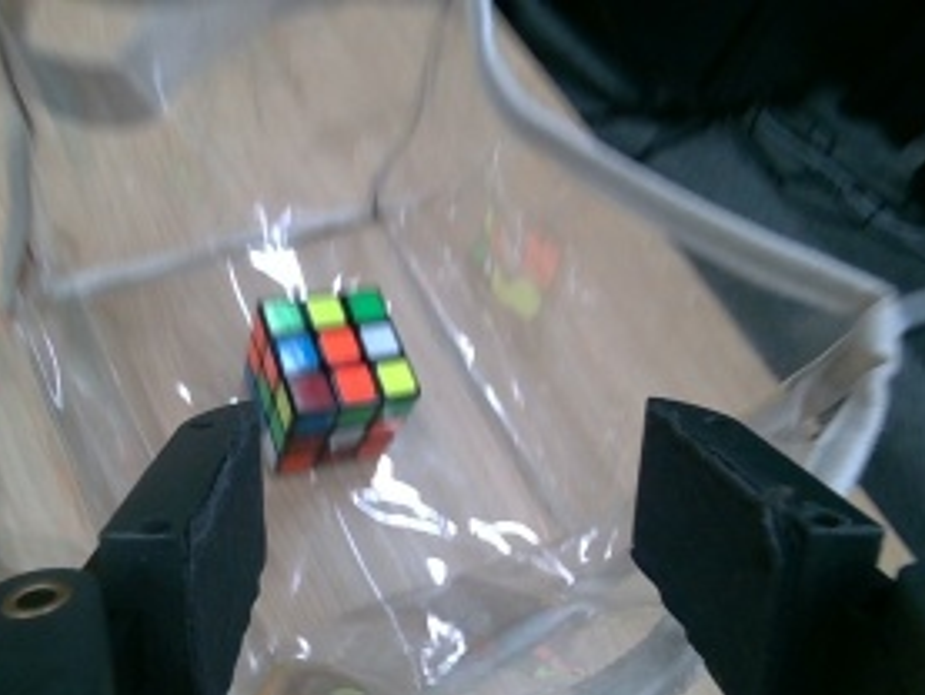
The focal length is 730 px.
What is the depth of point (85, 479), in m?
0.305
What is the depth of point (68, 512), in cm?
29.6
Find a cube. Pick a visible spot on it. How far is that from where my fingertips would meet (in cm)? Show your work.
Where the fingertips would meet: at (447, 443), depth: about 11.2 cm
Cube: at (335, 382), depth: about 28.9 cm
Ahead = object depth - fingertip depth = 28.9 - 11.2 = 17.7 cm
Right of the fingertips: about -3.0 cm
Down from the fingertips: about -1.4 cm
Total distance = sqrt(ahead^2 + right^2 + down^2) = sqrt(17.7^2 + (-3.0)^2 + (-1.4)^2) = 18.0 cm
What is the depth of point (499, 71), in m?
0.183
